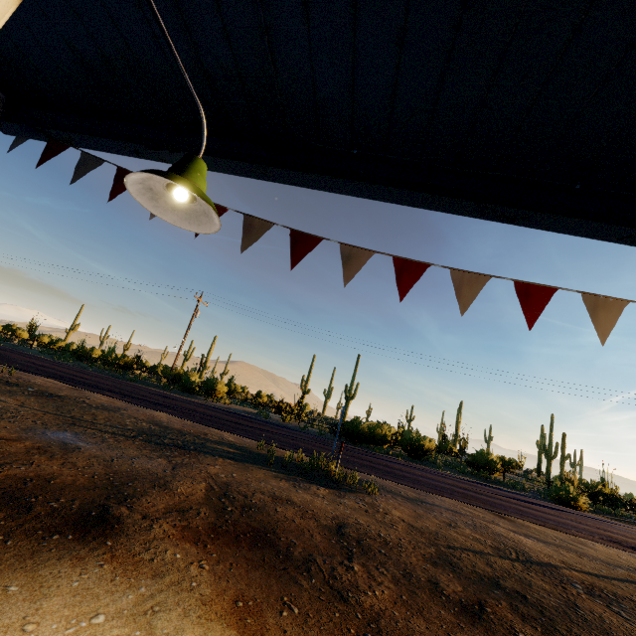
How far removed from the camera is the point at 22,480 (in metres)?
3.88

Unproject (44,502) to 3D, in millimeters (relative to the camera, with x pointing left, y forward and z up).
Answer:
(2995, 3479, -2016)

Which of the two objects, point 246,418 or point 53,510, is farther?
point 246,418

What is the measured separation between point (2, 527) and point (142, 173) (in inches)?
141

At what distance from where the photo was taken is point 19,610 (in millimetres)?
2137

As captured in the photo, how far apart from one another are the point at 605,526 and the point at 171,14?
19.6 meters

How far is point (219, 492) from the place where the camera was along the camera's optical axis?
5168 mm

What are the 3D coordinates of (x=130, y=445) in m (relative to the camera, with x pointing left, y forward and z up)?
(3.75, 6.36, -2.55)

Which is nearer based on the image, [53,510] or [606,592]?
[53,510]

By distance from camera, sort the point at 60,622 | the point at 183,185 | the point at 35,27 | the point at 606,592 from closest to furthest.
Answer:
the point at 183,185 < the point at 60,622 < the point at 35,27 < the point at 606,592

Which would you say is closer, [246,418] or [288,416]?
[246,418]

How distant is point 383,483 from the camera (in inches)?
361

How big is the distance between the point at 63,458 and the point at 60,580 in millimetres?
3041

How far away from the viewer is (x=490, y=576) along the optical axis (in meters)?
4.67

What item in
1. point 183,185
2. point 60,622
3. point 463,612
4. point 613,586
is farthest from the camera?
point 613,586

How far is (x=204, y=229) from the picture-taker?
1.94m

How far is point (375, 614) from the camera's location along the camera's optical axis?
3154 millimetres

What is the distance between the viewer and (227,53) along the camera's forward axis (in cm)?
255

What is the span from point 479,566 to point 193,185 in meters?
6.41

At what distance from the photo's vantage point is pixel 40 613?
84.6 inches

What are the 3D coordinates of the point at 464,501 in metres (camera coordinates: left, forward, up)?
(-4.39, 9.52, -5.49)

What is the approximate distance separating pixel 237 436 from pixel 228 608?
8239 mm

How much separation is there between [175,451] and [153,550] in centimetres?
399
